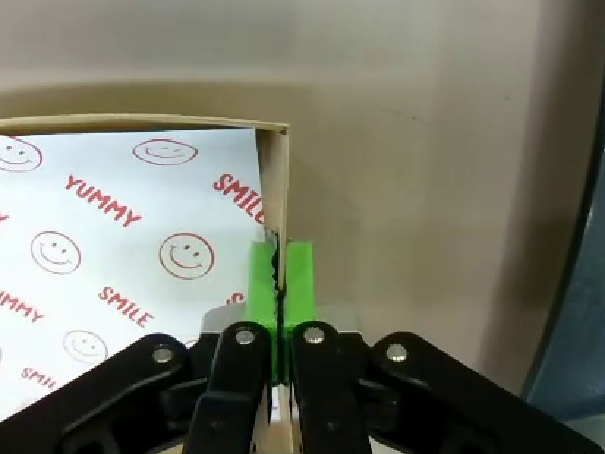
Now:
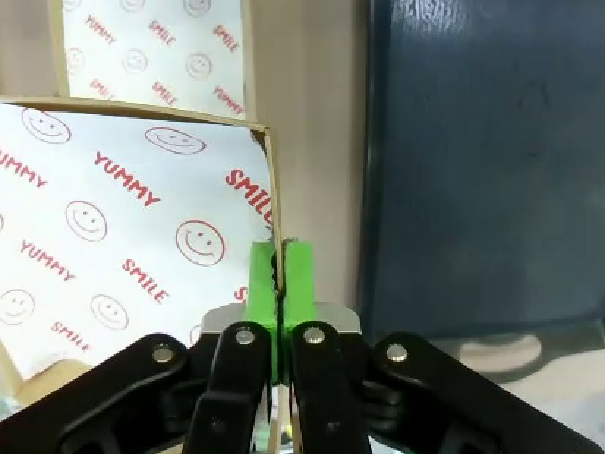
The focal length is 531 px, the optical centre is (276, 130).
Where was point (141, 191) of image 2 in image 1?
moved
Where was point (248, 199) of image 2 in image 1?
moved
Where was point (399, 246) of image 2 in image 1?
out of view
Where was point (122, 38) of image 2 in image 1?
out of view
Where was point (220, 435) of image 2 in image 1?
on the gripper
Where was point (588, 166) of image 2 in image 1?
out of view
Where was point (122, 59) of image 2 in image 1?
out of view
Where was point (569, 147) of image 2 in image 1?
out of view
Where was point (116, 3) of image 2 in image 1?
out of view
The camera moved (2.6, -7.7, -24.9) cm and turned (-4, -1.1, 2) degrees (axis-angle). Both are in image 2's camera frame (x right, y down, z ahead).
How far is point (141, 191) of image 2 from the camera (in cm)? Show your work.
Same point in image 1: it moved, so can't triangulate
Depth by eye ~ 14.0 cm
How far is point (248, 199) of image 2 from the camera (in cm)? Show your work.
Same point in image 1: it moved, so can't triangulate
Depth by eye ~ 14.1 cm
